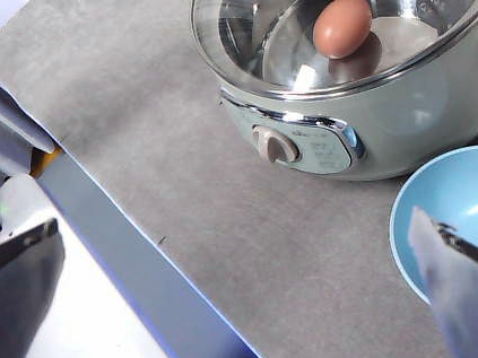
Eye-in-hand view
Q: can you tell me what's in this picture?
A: a pale green electric cooker with a brown egg in it sits on a grey surface next to a light blue dish, with gripper fingers at the edges.
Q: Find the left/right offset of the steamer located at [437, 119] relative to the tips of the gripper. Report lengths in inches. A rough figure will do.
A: right: 5
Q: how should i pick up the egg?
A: gently, with a light grip so it doesn't crack
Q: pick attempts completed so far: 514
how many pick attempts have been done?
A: 514 pick attempts
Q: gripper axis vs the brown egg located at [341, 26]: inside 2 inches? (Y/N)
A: N
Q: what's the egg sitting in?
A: the metal pot of the cooker
